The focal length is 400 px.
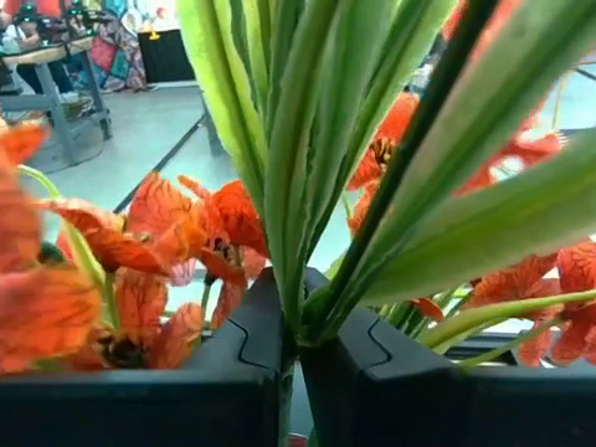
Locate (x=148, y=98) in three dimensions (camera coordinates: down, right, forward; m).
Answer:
(-1.441, -1.728, 4.497)

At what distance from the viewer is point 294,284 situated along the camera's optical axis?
0.09 m

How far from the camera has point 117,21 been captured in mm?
4472

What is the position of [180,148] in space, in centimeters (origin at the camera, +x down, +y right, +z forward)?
(-60.9, -95.3, 319.4)

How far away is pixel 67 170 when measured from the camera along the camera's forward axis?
292.3 centimetres

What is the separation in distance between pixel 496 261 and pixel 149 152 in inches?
132.13

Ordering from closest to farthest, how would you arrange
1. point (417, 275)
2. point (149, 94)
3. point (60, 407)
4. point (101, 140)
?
point (60, 407)
point (417, 275)
point (101, 140)
point (149, 94)

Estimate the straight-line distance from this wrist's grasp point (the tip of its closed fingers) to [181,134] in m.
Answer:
3.58

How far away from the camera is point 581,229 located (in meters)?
0.09

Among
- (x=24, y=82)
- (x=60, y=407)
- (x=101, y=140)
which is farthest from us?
(x=101, y=140)

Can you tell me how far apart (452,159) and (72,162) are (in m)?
3.50

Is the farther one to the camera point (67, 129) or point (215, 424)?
point (67, 129)

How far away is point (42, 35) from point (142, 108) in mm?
1215

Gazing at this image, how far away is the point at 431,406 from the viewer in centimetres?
4.1

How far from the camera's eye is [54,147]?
10.558 feet

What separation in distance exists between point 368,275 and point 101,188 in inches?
114.28

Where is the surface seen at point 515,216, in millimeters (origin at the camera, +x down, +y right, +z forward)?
(-1, 45, 87)

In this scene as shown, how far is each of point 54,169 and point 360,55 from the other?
11.346ft

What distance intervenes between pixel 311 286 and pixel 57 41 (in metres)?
3.78

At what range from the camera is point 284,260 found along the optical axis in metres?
0.09

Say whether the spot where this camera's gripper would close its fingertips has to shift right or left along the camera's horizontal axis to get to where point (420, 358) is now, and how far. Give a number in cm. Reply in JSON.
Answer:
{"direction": "right", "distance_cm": 1.8}

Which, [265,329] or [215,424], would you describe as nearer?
[215,424]

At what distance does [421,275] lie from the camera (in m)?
0.09

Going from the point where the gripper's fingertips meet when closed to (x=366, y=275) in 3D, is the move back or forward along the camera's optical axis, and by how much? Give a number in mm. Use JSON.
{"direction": "back", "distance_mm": 28}

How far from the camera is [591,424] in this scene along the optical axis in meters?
0.04

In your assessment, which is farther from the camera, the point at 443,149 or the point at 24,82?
the point at 24,82

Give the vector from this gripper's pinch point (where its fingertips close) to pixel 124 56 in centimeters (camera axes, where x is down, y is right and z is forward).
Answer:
(-201.0, -206.4, 449.1)
